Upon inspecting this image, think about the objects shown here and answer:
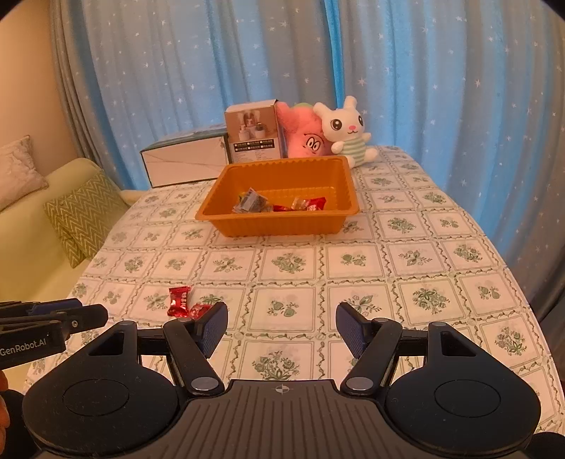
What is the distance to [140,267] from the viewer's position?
1.472ft

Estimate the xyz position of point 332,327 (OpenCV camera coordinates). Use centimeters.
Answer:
(6.2, 10.2, 30.9)

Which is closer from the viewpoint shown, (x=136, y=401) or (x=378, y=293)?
(x=136, y=401)

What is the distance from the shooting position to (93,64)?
907 millimetres

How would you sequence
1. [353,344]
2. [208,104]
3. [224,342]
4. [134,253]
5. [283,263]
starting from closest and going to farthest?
[353,344] < [224,342] < [283,263] < [134,253] < [208,104]

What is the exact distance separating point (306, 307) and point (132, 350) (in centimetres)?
28.9

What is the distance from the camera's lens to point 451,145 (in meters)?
0.754

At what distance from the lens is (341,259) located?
1.320 ft

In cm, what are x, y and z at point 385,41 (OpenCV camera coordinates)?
(31.1, -60.6, 57.5)

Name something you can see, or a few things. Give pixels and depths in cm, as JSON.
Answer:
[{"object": "orange tray", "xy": [283, 224], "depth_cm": 44.0}]

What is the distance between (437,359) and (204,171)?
73.1cm

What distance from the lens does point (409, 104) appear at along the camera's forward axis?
0.726m

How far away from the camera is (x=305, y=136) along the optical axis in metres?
0.652

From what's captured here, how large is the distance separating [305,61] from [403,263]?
68.0 centimetres

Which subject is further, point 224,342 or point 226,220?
point 226,220

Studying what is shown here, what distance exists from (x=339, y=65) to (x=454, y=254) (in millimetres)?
660

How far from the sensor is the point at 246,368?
0.915ft

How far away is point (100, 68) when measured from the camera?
90.4cm
